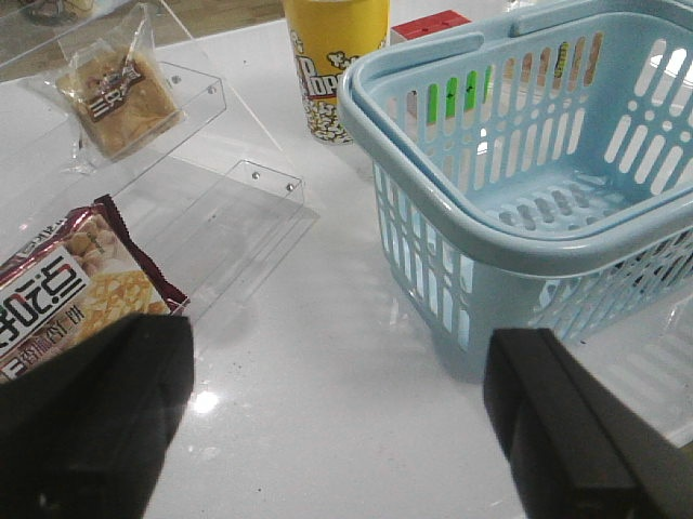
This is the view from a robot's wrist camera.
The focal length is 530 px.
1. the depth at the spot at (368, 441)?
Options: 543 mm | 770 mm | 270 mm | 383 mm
383 mm
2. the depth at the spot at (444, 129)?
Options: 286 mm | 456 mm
456 mm
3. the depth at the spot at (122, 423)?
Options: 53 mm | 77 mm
77 mm
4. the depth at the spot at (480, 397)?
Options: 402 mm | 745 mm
402 mm
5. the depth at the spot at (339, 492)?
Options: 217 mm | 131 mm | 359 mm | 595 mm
359 mm
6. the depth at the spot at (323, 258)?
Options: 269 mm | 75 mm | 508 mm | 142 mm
508 mm
